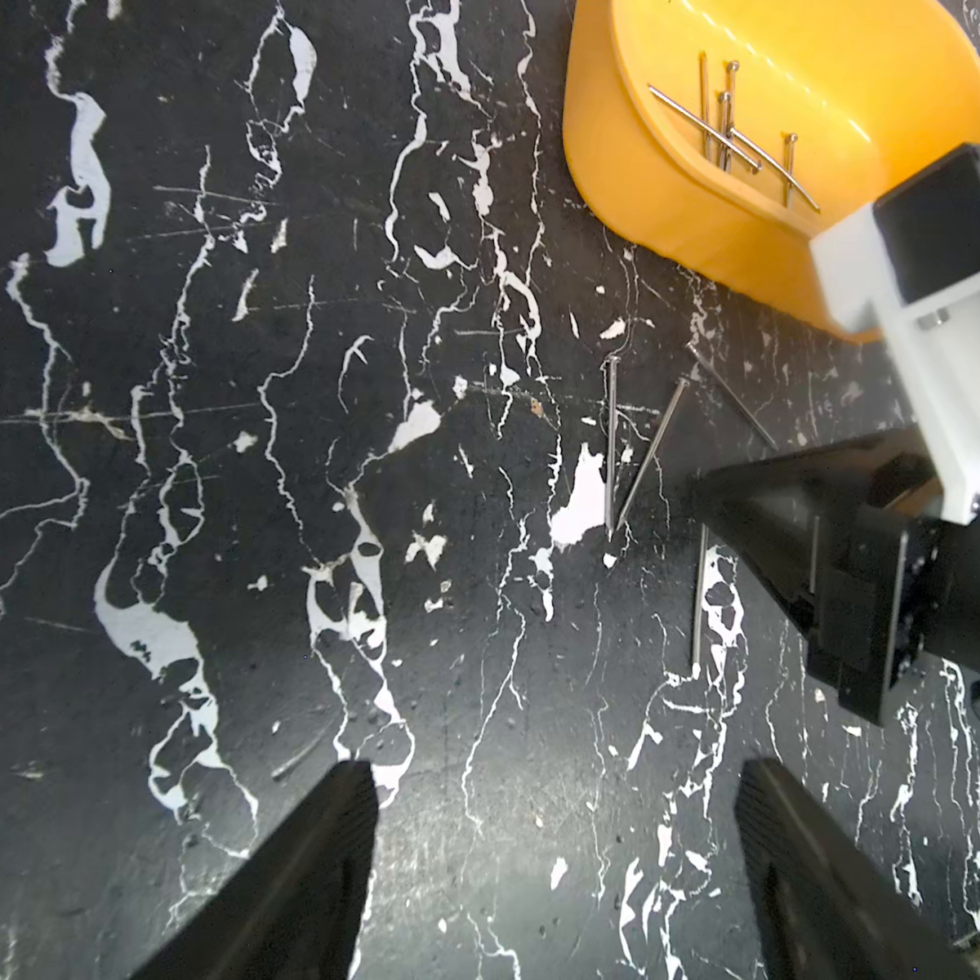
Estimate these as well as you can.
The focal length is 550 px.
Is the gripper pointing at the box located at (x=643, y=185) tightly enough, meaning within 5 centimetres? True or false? False.
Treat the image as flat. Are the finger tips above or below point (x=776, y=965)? Above.
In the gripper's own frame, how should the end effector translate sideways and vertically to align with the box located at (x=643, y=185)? 3.2 centimetres right / 8.7 centimetres up.
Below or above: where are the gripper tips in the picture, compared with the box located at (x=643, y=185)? Below.
